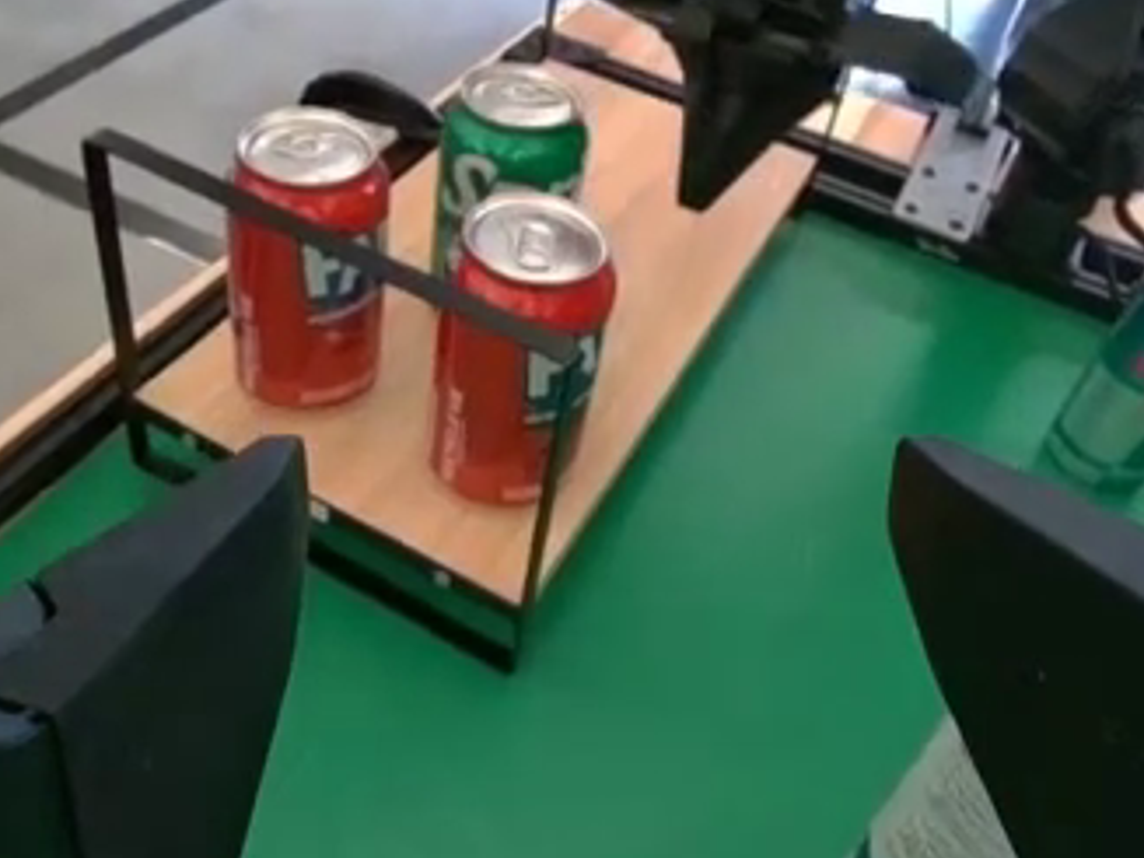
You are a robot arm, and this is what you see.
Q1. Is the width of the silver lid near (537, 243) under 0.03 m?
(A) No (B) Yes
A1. A

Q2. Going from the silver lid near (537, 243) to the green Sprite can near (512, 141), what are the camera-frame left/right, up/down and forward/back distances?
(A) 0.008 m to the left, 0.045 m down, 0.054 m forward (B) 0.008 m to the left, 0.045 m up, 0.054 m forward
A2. B

